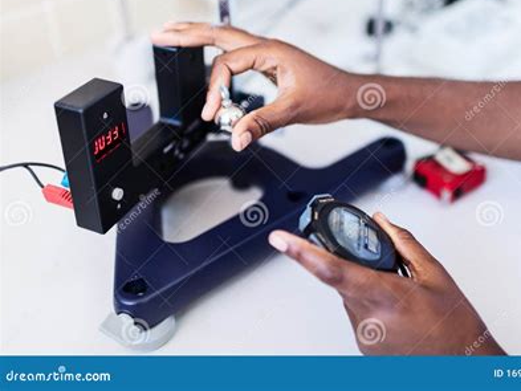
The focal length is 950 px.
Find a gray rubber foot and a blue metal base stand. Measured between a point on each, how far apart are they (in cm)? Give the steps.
Gray rubber foot: pixel (138, 332), depth ≈ 64.8 cm
Blue metal base stand: pixel (239, 236), depth ≈ 69.0 cm
Offset across the image ≈ 9.0 cm
Depth offset = 69.0 - 64.8 = 4.2 cm
Distance = √(offset across the image² + depth offset²) = √(9.0² + 4.2²) = 9.9 cm
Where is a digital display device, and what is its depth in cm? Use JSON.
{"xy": [349, 235], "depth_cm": 59.5}
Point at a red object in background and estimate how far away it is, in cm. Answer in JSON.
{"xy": [447, 178], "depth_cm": 77.4}
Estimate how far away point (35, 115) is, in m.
0.860
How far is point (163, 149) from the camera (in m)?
0.694
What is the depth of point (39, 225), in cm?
74.0
